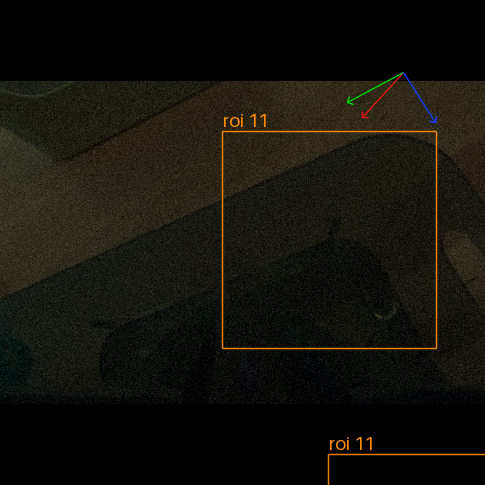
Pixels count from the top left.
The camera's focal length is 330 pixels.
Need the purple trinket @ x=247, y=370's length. I'd say 2.5 centimetres.
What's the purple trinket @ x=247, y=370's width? It measures about 1.4 centimetres.
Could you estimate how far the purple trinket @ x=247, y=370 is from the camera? About 18.1 centimetres from the camera.
